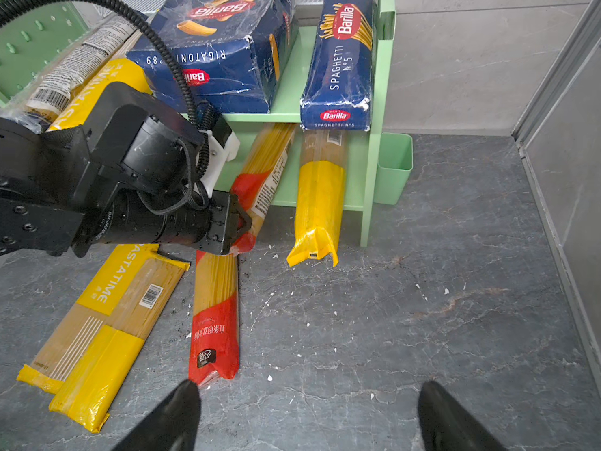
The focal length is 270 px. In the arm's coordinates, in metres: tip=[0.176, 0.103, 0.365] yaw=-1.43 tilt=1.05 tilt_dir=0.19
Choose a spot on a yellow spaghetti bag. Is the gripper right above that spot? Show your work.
Yellow spaghetti bag: pixel (323, 155)
Spot straight below the gripper: (335, 420)
Offset right in the image ≈ -0.003 m
Offset up in the image ≈ 0.326 m
Image right, in the arm's axes = (cos(yaw), sin(yaw)) = (cos(-1.43), sin(-1.43)) = (0.140, -0.990)
Image up, in the arm's axes = (-sin(yaw), cos(yaw)) = (0.990, 0.140)
Move = offset right · image right + offset up · image up = -0.003 · (0.140, -0.990) + 0.326 · (0.990, 0.140) = (0.322, 0.049) m
Target = tip + move = (0.176, 0.103) + (0.322, 0.049) = (0.498, 0.152) m
Distance to move = √(0.322² + 0.049²) = 0.326 m
Lined up (within 0.02 m)? 0.326 ≥ 0.02, so no
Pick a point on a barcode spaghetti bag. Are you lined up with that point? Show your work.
Barcode spaghetti bag: pixel (255, 186)
Spot straight below the gripper: (335, 420)
Offset right in the image ≈ -0.099 m
Offset up in the image ≈ 0.256 m
Image right, in the arm's axes = (cos(yaw), sin(yaw)) = (cos(-1.43), sin(-1.43)) = (0.140, -0.990)
Image up, in the arm's axes = (-sin(yaw), cos(yaw)) = (0.990, 0.140)
Move = offset right · image right + offset up · image up = -0.099 · (0.140, -0.990) + 0.256 · (0.990, 0.140) = (0.240, 0.134) m
Target = tip + move = (0.176, 0.103) + (0.240, 0.134) = (0.416, 0.237) m
Distance to move = √(0.240² + 0.134²) = 0.275 m
Lined up (within 0.02 m)? 0.275 ≥ 0.02, so no
